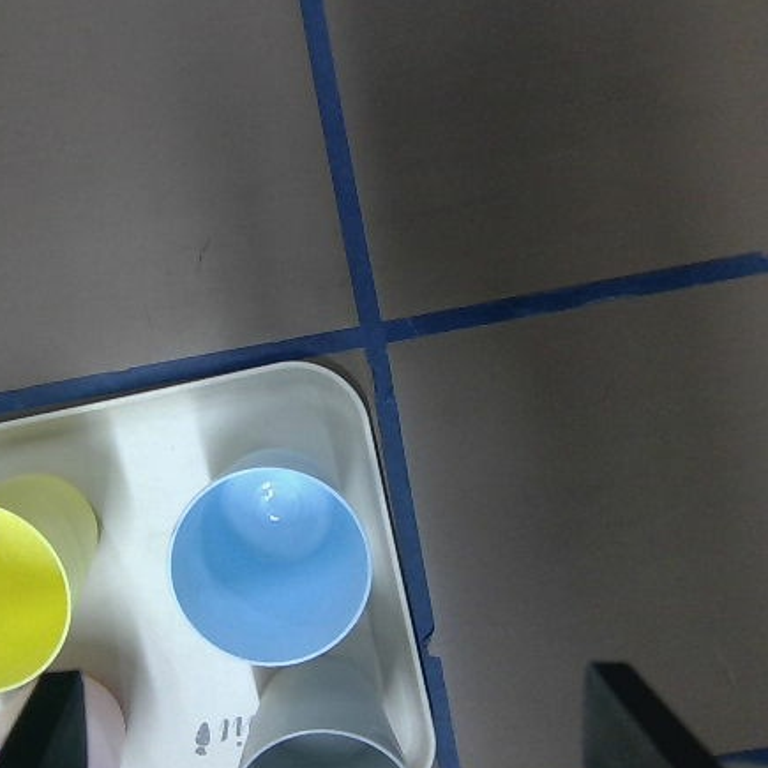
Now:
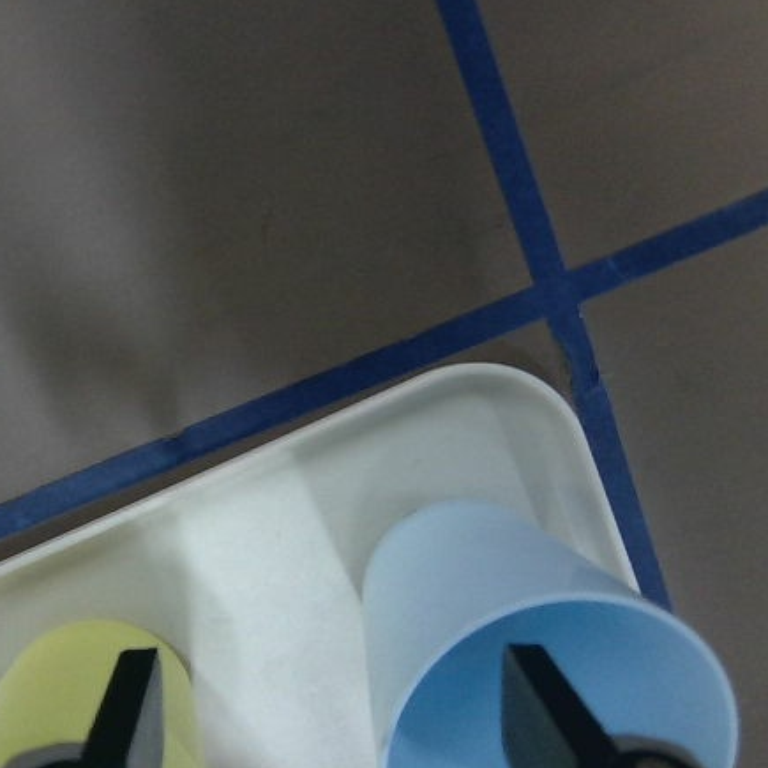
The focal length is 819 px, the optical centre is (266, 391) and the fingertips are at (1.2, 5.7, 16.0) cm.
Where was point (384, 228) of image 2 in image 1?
[272, 272]
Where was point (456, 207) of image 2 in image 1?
[319, 268]
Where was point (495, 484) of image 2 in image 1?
[316, 446]
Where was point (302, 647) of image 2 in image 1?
[174, 527]
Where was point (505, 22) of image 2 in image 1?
[366, 164]
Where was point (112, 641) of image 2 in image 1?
[54, 493]
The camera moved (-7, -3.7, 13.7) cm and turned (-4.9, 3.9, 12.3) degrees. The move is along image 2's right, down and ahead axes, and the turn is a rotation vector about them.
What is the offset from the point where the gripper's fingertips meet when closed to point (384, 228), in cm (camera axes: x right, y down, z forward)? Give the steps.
In image 1: (272, 272)
Lens distortion: small
Without the rotation = (272, 272) rotated by (4.9, -3.9, -12.3) degrees = (183, 207)
Shift in x = 183 − 384 = -201 px
Pixels from centre = 183 − 266 = -83 px
Depth = (focal length × move right − pixels from centre × move ahead) ÷ shift = (819 × (-7) − (-83) × 13.7) ÷ (-201) = (-5733 − (-1137.1)) ÷ (-201) = -4595.9 ÷ (-201) = 22.9 cm
Right of the camera = (x − centre x) × depth ÷ focal length = (384 − 266) × 22.9 ÷ 819 = 3.3 cm
Down from the camera = (y − centre y) × depth ÷ focal length = (228 − 391) × 22.9 ÷ 819 = -4.6 cm
Offset = (right, down, depth) − fingertips = (3.3, -4.6, 22.9) − (1.2, 5.7, 16.0) = (2.1, -10.3, 6.9) cm
If I closed now, would that point be between the fingertips? no
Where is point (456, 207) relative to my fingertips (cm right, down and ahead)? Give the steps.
In image 1: (319, 268)
Lens distortion: small
Without the rotation = (319, 268) rotated by (4.9, -3.9, -12.3) degrees = (229, 193)
Shift in x = 229 − 456 = -227 px
Pixels from centre = 229 − 266 = -37 px
Depth = (focal length × move right − pixels from centre × move ahead) ÷ shift = (819 × (-7) − (-37) × 13.7) ÷ (-227) = (-5733 − (-506.9)) ÷ (-227) = -5226.1 ÷ (-227) = 23.0 cm
Right of the camera = (x − centre x) × depth ÷ focal length = (456 − 266) × 23.0 ÷ 819 = 5.3 cm
Down from the camera = (y − centre y) × depth ÷ focal length = (207 − 391) × 23.0 ÷ 819 = -5.2 cm
Offset = (right, down, depth) − fingertips = (5.3, -5.2, 23.0) − (1.2, 5.7, 16.0) = (4.1, -10.9, 7.0) cm
If I closed now, would that point be between the fingertips? no
